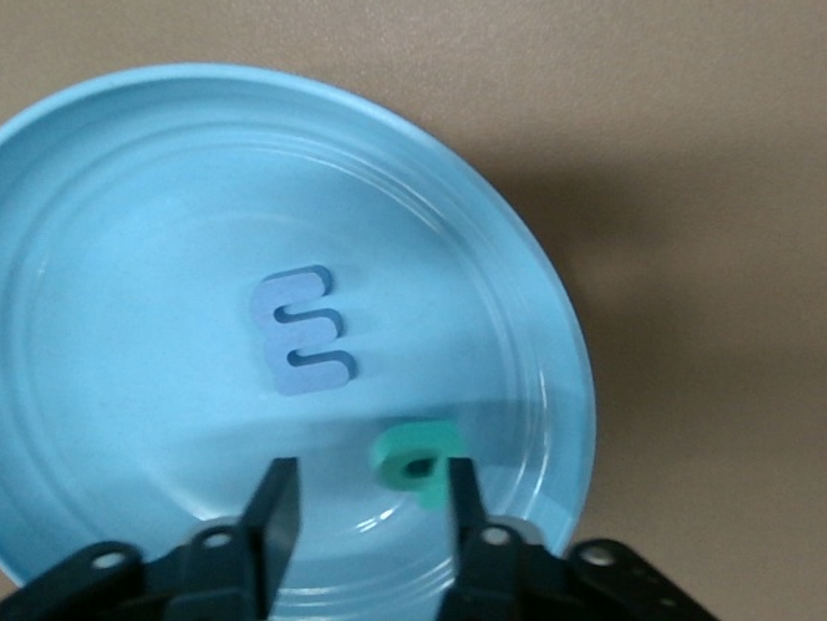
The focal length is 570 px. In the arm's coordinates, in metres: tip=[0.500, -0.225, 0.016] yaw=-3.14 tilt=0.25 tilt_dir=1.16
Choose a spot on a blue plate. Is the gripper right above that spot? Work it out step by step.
Blue plate: at (115, 393)
Where the gripper would land: (374, 475)
Gap right in the picture ~ -0.083 m
Gap up in the picture ~ 0.020 m
Picture right, in the arm's axes = (cos(yaw), sin(yaw)) = (cos(-3.14), sin(-3.14)) = (-1.000, -0.002)
Picture up, in the arm's axes = (-sin(yaw), cos(yaw)) = (0.002, -1.000)
Move = gap right * picture right + gap up * picture up = -0.083 * (-1.000, -0.002) + 0.020 * (0.002, -1.000) = (0.083, -0.020) m
New position = tip + move = (0.500, -0.225) + (0.083, -0.020) = (0.583, -0.245) m
Length of the move = sqrt(0.083**2 + (-0.020)**2) = 0.085 m
Lined up (within 0.02 m)? 0.085 >= 0.02, so no
